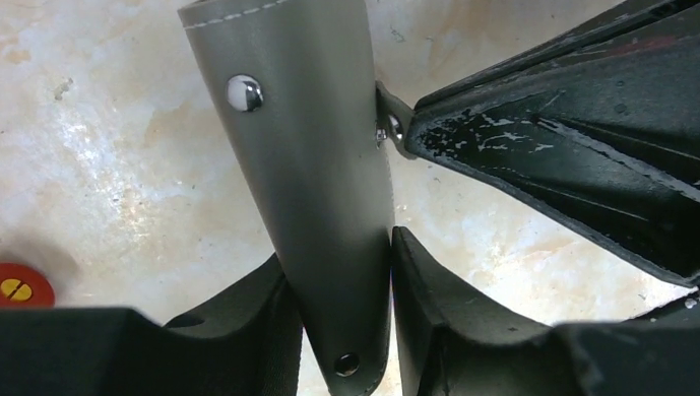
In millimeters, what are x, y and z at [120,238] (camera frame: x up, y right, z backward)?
(-15, -86, -165)

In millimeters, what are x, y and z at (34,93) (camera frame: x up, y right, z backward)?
(34, -103, -141)

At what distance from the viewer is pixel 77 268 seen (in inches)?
6.58

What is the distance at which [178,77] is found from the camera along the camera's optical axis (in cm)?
14.7

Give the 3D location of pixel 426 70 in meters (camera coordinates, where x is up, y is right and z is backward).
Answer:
(0.047, 0.028, -0.161)

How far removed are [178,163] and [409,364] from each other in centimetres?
10.7

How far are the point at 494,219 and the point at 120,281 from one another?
0.510ft

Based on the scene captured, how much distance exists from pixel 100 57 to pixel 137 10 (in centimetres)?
2.0

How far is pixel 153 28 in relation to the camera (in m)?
0.140

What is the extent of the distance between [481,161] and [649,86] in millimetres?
42

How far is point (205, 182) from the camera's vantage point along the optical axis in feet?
0.534

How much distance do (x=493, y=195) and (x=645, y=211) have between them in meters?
0.075

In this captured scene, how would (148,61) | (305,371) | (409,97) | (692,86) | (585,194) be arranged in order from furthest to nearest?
(305,371) > (409,97) > (148,61) > (585,194) > (692,86)

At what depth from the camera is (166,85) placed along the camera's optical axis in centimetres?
14.7

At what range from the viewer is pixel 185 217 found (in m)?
0.167

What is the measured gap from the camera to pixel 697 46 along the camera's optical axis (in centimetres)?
8.0

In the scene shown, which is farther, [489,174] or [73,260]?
[73,260]

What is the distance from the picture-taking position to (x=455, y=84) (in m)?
0.119

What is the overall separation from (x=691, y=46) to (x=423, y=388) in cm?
8.2

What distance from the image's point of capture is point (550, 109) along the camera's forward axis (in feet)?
0.343

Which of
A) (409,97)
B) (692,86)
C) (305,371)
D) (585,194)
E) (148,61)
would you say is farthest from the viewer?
(305,371)

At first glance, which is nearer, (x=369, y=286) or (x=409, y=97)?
(x=369, y=286)

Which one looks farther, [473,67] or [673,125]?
[473,67]
